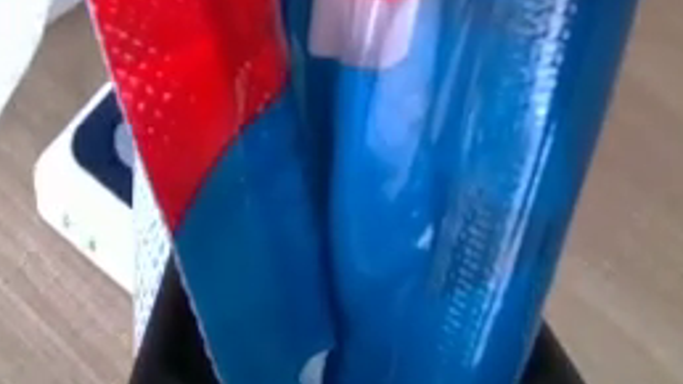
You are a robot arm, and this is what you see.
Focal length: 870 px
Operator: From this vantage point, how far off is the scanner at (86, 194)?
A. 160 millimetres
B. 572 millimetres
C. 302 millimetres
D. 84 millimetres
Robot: C
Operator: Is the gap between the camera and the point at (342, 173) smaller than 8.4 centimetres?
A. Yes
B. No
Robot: A
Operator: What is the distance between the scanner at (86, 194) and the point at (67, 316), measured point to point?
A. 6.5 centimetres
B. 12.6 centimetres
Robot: A
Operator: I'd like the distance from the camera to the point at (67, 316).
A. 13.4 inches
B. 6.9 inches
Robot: A
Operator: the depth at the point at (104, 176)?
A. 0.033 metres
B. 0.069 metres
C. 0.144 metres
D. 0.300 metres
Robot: D
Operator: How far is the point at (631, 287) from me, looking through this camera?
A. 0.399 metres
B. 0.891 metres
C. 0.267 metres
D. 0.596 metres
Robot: A
